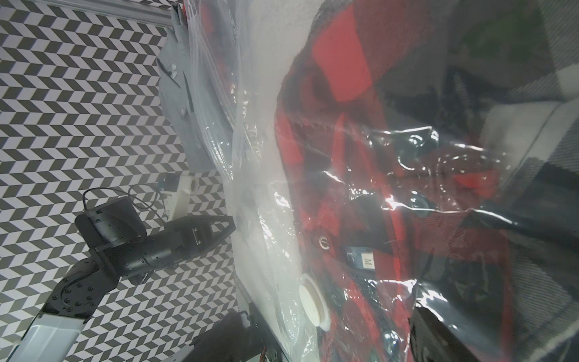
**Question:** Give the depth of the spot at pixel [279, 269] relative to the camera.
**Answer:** 309 millimetres

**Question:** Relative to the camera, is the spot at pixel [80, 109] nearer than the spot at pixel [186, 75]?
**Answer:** No

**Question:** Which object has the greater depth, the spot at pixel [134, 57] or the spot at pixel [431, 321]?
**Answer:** The spot at pixel [134, 57]

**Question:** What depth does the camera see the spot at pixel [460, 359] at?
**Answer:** 59 millimetres

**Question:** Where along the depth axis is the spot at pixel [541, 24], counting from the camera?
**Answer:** 74 millimetres

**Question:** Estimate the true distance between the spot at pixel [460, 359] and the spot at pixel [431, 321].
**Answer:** 18 millimetres

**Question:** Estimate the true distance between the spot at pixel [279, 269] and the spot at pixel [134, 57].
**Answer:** 653 millimetres

